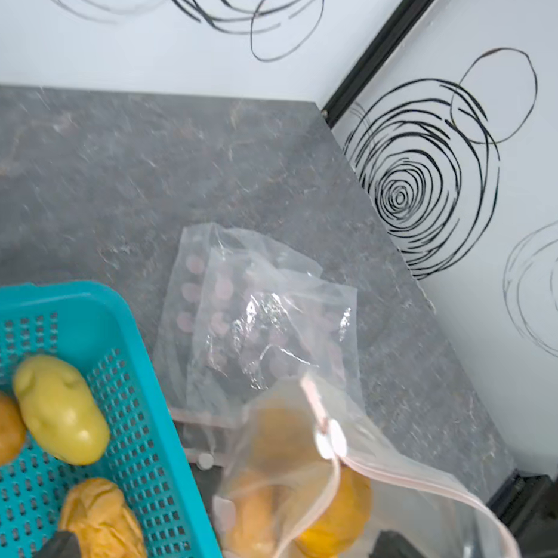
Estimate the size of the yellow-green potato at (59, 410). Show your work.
Real size: about 9.2 cm
Endpoints: (31, 356), (87, 464)
Size in the image = sqrt((87 - 31)^2 + (464 - 356)^2) = 122 px
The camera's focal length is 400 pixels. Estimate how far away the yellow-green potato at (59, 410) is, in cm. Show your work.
Distance = focal length * real size / size in the image = 400 * 9.2 / 122 = 30.2 cm
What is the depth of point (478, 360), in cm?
70.9
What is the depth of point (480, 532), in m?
0.172
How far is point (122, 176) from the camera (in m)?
0.510
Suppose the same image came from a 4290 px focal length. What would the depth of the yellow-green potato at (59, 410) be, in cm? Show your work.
Distance = focal length * real size / size in the image = 4290 * 9.2 / 122 = 323.5 cm
